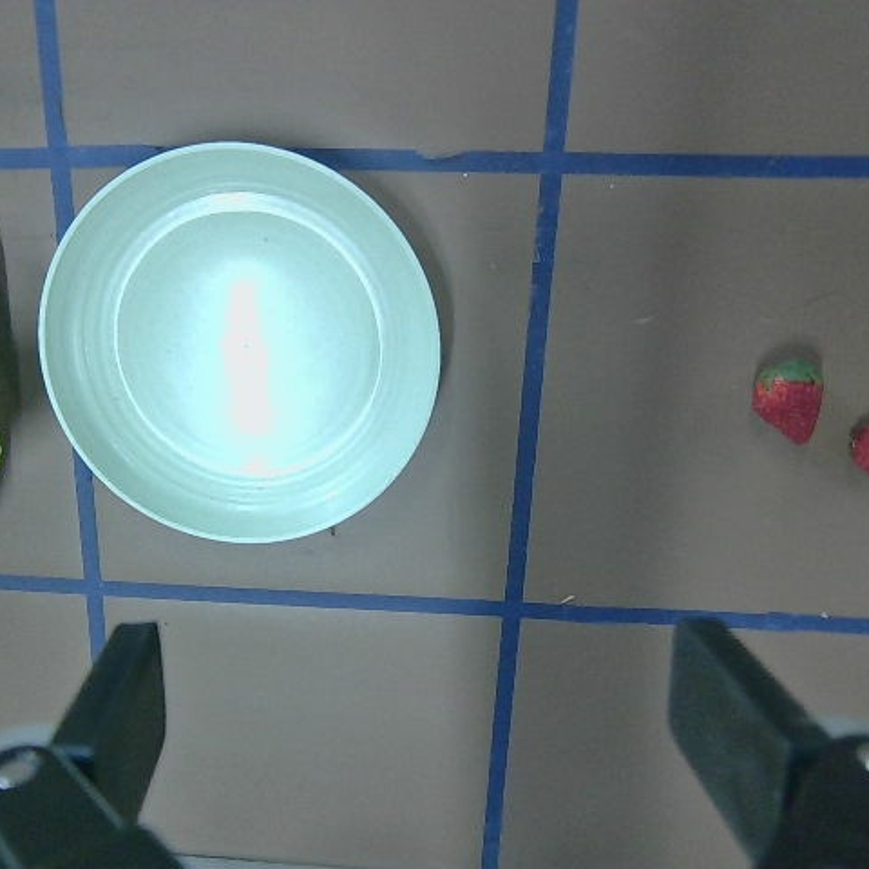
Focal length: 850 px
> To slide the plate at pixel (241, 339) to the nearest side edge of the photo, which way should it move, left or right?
left
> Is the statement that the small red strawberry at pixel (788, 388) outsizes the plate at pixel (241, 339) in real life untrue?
yes
